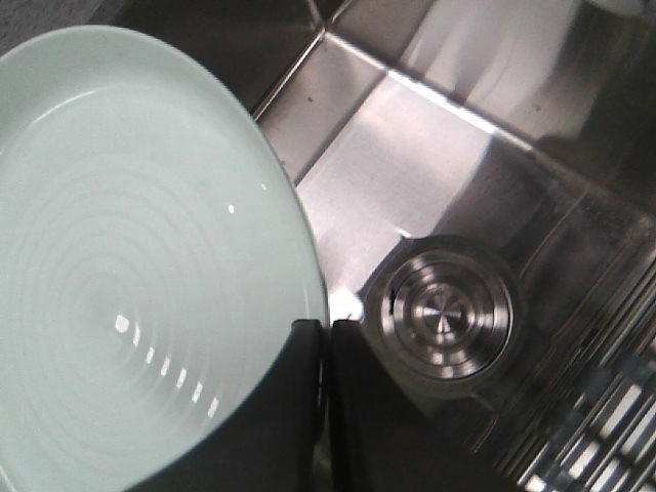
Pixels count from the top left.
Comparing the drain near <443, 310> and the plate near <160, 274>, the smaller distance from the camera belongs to the plate.
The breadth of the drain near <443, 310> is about 13.2cm.
